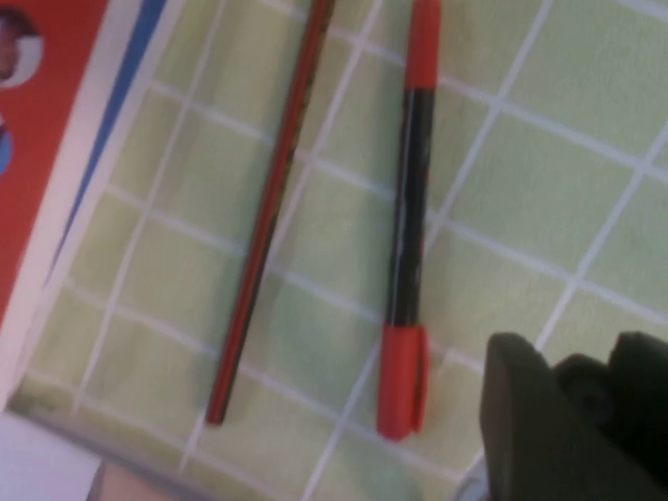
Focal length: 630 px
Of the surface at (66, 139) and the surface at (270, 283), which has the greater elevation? The surface at (66, 139).
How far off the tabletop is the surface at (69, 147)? 24 mm.
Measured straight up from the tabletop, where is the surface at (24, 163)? 27 mm.
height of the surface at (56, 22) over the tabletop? 28 mm.
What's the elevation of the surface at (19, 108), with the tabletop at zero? 28 mm.
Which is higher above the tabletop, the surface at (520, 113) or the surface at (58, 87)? The surface at (58, 87).
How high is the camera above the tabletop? 211 mm.
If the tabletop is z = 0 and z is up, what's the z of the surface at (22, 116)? 28 mm.
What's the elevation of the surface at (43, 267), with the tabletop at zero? 19 mm.
